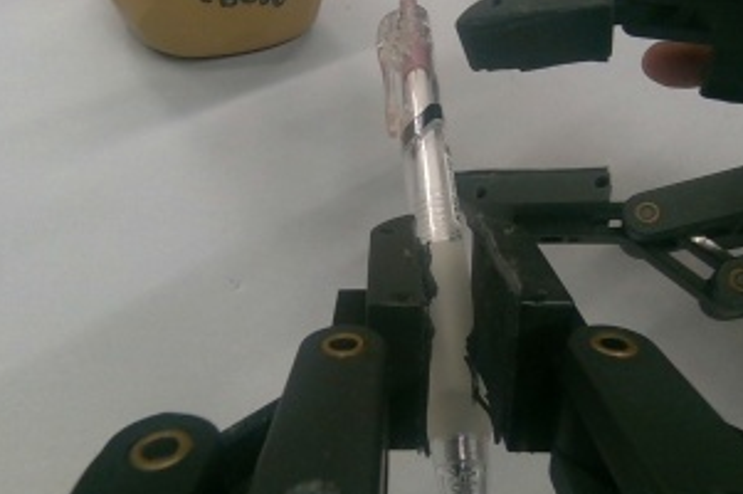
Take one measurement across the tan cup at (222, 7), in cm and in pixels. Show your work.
Real size ~ 7.4 cm
Edges: (119, 7), (317, 7)
Size in the image = 317 - 119 = 198 px
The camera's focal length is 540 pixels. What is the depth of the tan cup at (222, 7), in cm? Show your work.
Distance = focal length * real size / size in the image = 540 * 7.4 / 198 = 20.2 cm
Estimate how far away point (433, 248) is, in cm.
9.7
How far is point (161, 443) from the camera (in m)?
0.06
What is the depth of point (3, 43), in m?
0.20
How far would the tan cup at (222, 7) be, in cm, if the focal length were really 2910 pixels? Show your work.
Distance = focal length * real size / size in the image = 2910 * 7.4 / 198 = 108.8 cm
